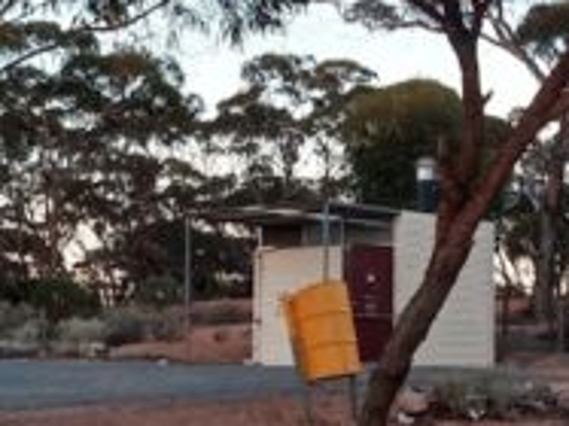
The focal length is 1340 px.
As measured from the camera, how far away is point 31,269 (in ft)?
154

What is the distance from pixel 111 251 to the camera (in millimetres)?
49046

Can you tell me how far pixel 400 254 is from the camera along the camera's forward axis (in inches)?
962

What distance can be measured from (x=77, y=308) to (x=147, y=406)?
27.1 metres

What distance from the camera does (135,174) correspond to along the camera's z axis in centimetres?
4742

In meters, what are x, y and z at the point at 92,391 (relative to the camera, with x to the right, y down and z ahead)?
(-2.30, 2.14, 15.92)

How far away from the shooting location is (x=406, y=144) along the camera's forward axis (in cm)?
3840

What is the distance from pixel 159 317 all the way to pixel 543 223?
10445mm

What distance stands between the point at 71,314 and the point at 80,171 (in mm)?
8842

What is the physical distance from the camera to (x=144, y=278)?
161 feet

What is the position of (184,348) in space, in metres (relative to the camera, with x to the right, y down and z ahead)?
(-2.10, 2.83, 27.96)

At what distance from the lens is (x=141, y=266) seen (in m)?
49.1

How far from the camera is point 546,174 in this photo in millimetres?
36157

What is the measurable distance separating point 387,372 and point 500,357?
25765 millimetres

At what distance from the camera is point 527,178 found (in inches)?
1539

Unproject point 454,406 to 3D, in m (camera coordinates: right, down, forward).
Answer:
(1.81, 2.06, 14.42)

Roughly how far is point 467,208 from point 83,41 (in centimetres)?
514
